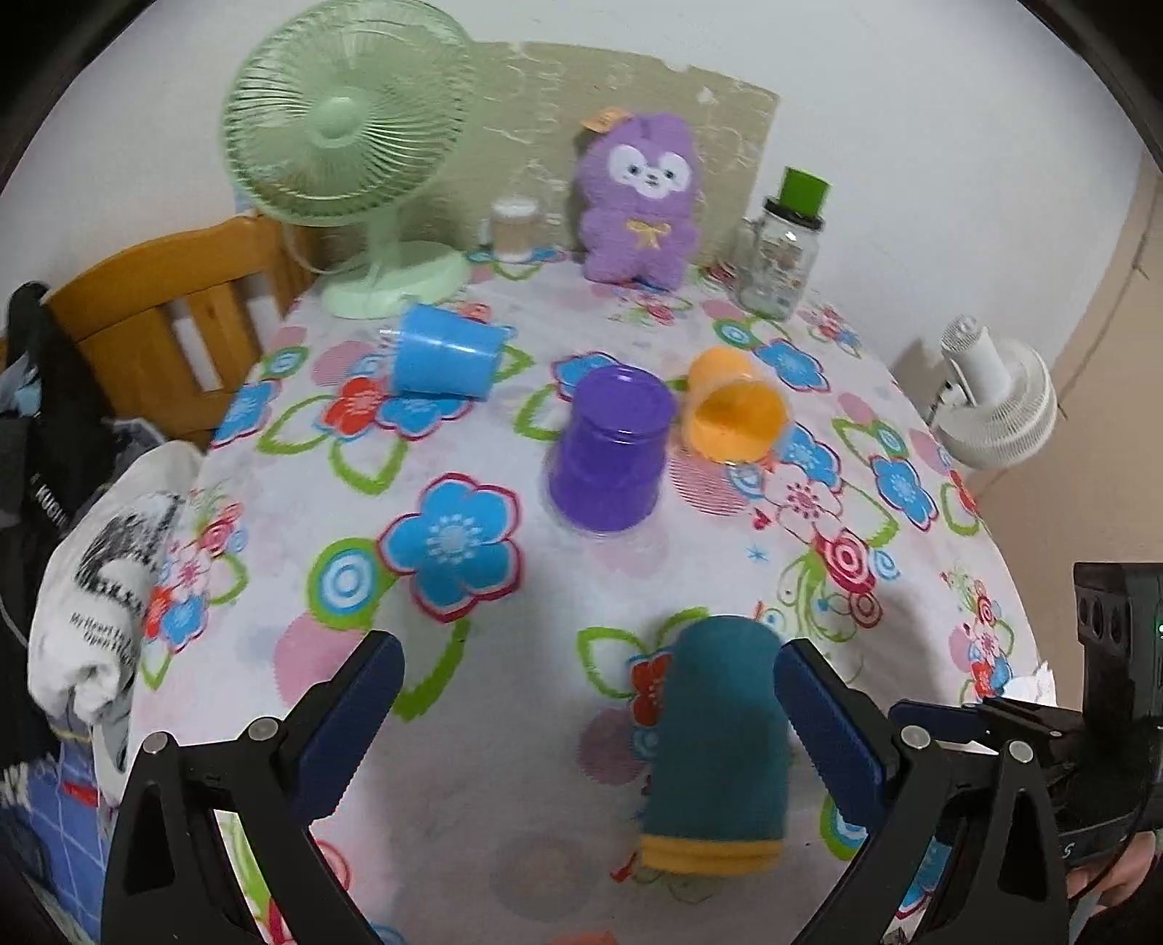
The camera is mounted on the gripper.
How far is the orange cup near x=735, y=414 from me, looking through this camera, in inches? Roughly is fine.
Roughly 13 in.
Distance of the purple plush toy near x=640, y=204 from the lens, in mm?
About 394 mm.
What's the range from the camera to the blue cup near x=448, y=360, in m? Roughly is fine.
That's 0.28 m.
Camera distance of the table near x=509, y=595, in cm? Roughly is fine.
That's 24 cm.
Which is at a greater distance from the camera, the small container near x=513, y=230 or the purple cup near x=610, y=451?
The small container lies farther out.
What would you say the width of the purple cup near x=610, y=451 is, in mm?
57 mm
